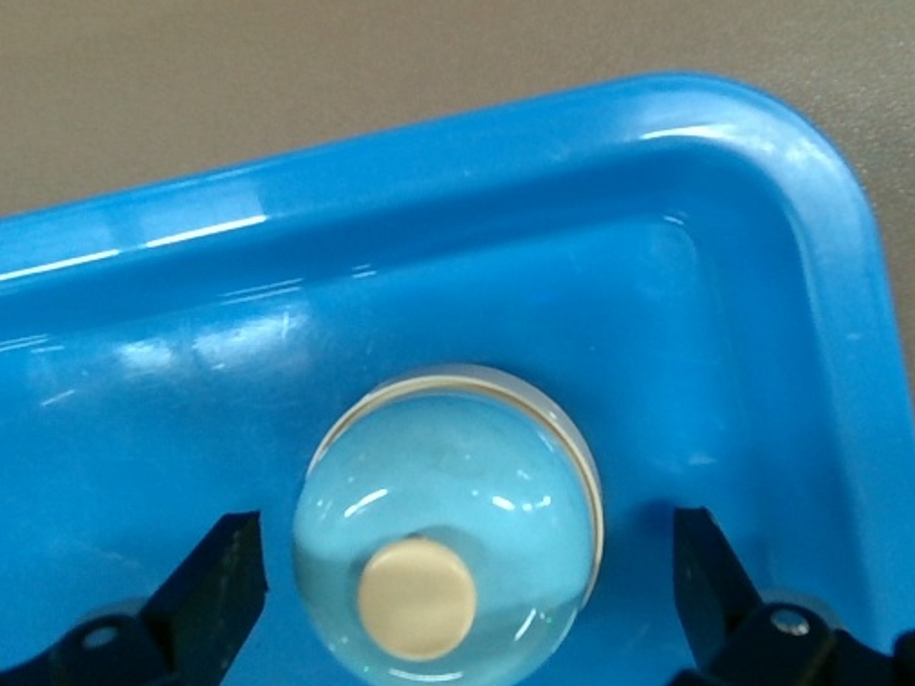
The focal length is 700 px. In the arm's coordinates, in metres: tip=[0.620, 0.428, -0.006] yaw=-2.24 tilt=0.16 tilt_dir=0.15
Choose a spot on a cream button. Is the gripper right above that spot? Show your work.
Cream button: pixel (419, 591)
Spot straight below the gripper: (467, 522)
Offset right in the image ≈ 0.001 m
Offset up in the image ≈ 0.007 m (measured parallel to the ground, though from here the point appears below the landing spot)
Image right, in the arm's axes = (cos(yaw), sin(yaw)) = (cos(-2.24), sin(-2.24)) = (-0.620, -0.784)
Image up, in the arm's axes = (-sin(yaw), cos(yaw)) = (0.784, -0.620)
Move = offset right · image right + offset up · image up = 0.001 · (-0.620, -0.784) + 0.007 · (0.784, -0.620) = (0.005, -0.005) m
New position = tip + move = (0.620, 0.428) + (0.005, -0.005) = (0.625, 0.423) m
Distance to move = √(0.005² + (-0.005)²) = 0.007 m
Lined up (within 0.02 m)? 0.007 < 0.02, so yes
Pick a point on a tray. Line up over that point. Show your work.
Tray: pixel (650, 246)
Spot straight below the gripper: (467, 522)
Offset right in the image ≈ 0.042 m
Offset up in the image ≈ 0.064 m
Image right, in the arm's axes = (cos(yaw), sin(yaw)) = (cos(-2.24), sin(-2.24)) = (-0.620, -0.784)
Image up, in the arm's axes = (-sin(yaw), cos(yaw)) = (0.784, -0.620)
Move = offset right · image right + offset up · image up = 0.042 · (-0.620, -0.784) + 0.064 · (0.784, -0.620) = (0.024, -0.073) m
New position = tip + move = (0.620, 0.428) + (0.024, -0.073) = (0.644, 0.355) m
Distance to move = √(0.024² + (-0.073)²) = 0.077 m
Lined up to begin with (within 0.02 m)? 0.077 ≥ 0.02, so no
